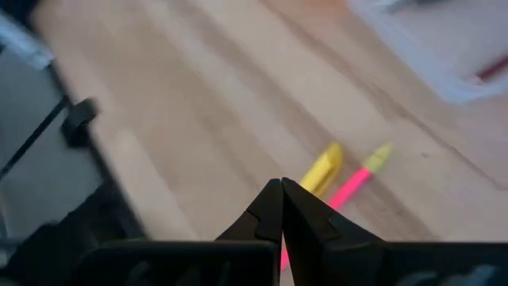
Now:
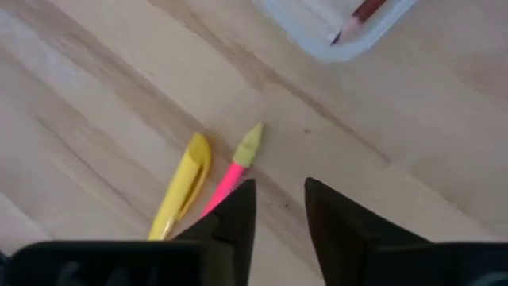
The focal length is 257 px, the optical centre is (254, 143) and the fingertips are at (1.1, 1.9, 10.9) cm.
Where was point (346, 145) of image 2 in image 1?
[459, 171]
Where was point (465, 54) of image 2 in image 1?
out of view
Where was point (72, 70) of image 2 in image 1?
[241, 88]
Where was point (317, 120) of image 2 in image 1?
[436, 147]
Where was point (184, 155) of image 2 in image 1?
[319, 158]
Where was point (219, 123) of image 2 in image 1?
[350, 139]
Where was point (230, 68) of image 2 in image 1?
[368, 103]
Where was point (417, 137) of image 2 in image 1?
out of view
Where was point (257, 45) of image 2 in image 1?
[393, 90]
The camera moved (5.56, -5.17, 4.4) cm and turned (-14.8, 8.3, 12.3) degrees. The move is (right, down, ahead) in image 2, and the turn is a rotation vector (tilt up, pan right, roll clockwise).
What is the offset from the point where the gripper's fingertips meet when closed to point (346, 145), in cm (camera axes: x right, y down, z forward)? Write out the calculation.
Same point in image 1: (459, 171)
Lens distortion: small
Without the rotation = (459, 171) rotated by (14.8, -8.3, -12.3) degrees = (403, 67)
Disparity in y = 67 - 145 = -78 px
Pixels from centre = 67 - 143 = -76 px
Depth = (focal length * move down - pixels from centre * move ahead) / disparity = (257 * (-5.17) - (-76) * 4.4) / (-78) = (-1328.69 - (-334.4)) / (-78) = -994.29 / (-78) = 12.7 cm
Right of the camera = (x - centre x) * depth / focal length = (346 - 254) * 12.7 / 257 = 4.5 cm
Down from the camera = (y - centre y) * depth / focal length = (145 - 143) * 12.7 / 257 = 0.1 cm
Offset = (right, down, depth) - fingertips = (4.5, 0.1, 12.7) - (1.1, 1.9, 10.9) = (3.4, -1.8, 1.8) cm
Is that point where the fingertips would close? no
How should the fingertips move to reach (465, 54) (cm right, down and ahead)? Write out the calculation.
Same point in image 1: out of view, so can't triangulate
Depth: about 11.0 cm
Right of the camera = (x - centre x) * depth / focal length = (465 - 254) * 11.0 / 257 = 9.0 cm
Down from the camera = (y - centre y) * depth / focal length = (54 - 143) * 11.0 / 257 = -3.8 cm
Offset = (right, down, depth) - fingertips = (9.0, -3.8, 11.0) - (1.1, 1.9, 10.9) = (7.9, -5.7, 0.1) cm
Is that point where the fingertips would close? no
